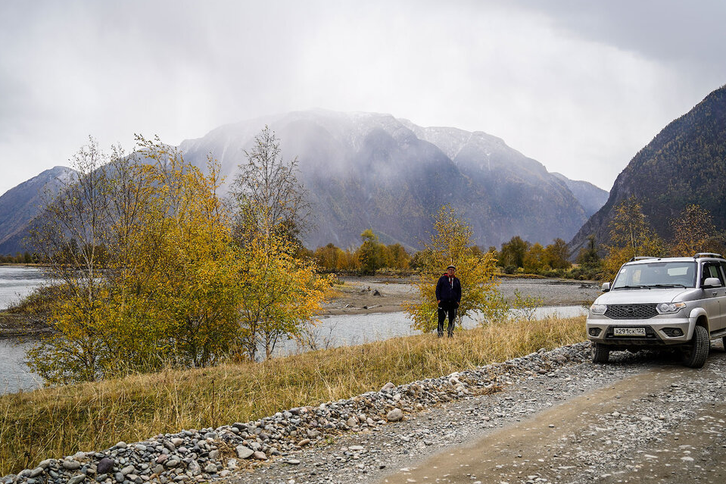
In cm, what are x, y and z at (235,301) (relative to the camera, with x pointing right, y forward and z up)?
(-489, 1692, -229)

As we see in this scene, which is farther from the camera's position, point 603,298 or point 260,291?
point 260,291

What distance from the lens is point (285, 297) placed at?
1768 centimetres

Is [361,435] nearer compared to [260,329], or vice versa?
[361,435]

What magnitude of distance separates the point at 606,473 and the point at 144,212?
59.4 ft

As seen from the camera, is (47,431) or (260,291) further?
(260,291)

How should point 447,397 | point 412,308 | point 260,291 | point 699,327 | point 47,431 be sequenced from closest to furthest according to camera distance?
point 47,431, point 447,397, point 699,327, point 260,291, point 412,308

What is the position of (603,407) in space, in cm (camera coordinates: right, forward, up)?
(389, 736, -268)

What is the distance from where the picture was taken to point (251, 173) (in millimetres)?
20731

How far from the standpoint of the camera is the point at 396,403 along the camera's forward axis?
771 cm

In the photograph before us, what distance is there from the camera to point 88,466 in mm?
4957

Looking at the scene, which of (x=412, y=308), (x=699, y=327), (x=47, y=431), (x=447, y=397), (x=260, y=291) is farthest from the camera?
(x=412, y=308)

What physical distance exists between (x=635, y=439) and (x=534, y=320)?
14.3 meters

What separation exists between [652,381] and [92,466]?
964 cm

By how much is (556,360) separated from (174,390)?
879 centimetres

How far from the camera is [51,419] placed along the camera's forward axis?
7.05 m

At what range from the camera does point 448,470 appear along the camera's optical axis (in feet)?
16.8

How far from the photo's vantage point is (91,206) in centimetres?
1787

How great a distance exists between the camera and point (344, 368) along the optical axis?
34.1ft

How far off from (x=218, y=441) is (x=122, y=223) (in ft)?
49.2

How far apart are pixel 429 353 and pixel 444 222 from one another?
17.3 meters

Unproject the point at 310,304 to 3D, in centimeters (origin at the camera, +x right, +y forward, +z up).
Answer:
(-234, 1954, -276)

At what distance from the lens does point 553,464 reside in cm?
515
